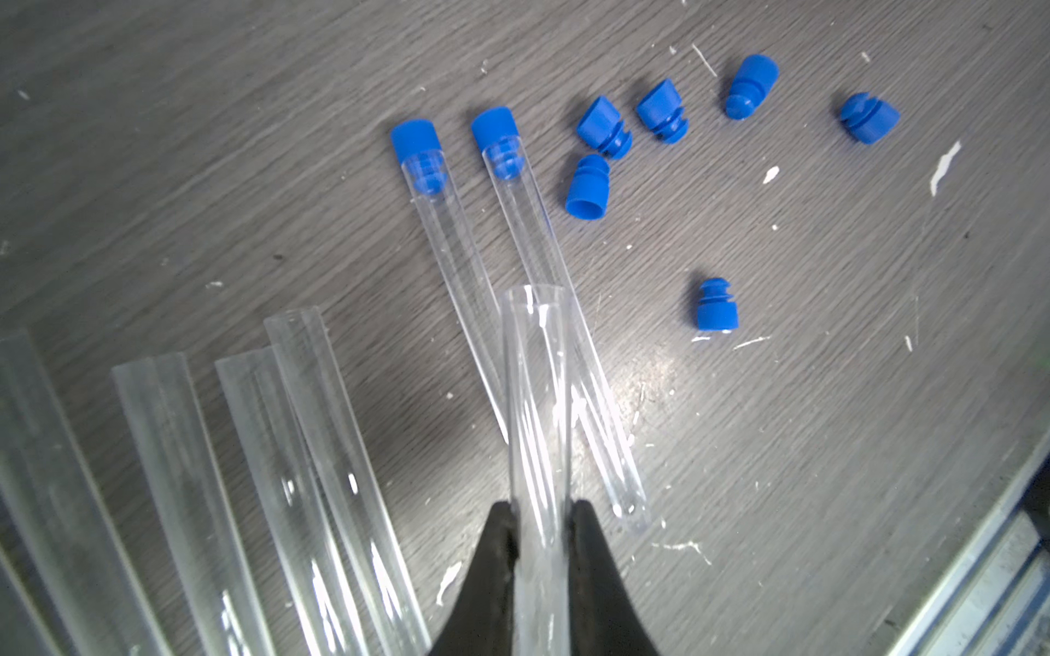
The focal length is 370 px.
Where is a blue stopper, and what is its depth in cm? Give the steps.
Pixel: (417, 142)
Edges: (400, 164), (441, 150)
Size in pixels = √((441 - 400)² + (164 - 150)²) = 43 px
Physical size ≈ 1.5 cm
Depth = focal length · physical size / size in pixels = 370 · 1.5 / 43 = 12.9 cm
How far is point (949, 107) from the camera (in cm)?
19.9
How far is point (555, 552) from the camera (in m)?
0.082
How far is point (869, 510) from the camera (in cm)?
18.9
